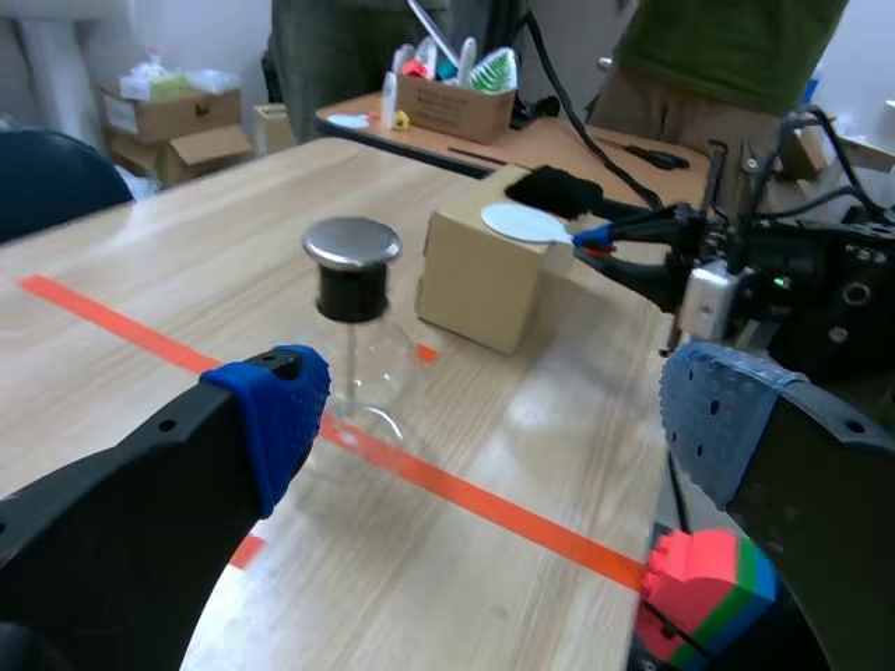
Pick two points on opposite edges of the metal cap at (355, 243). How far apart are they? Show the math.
True size ≈ 4.8 cm
Opposite edges: (304, 243), (400, 243)
Apparent size = 400 − 304 = 96 px
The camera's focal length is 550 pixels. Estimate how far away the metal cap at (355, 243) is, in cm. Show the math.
Depth = focal length × true size ÷ apparent size = 550 × 4.8 ÷ 96 = 27.5 cm
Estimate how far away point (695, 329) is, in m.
0.34
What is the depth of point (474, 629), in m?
0.29
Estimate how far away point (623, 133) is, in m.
1.17
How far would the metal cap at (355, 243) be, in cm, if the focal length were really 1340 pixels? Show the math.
Depth = focal length × true size ÷ apparent size = 1340 × 4.8 ÷ 96 = 67.0 cm
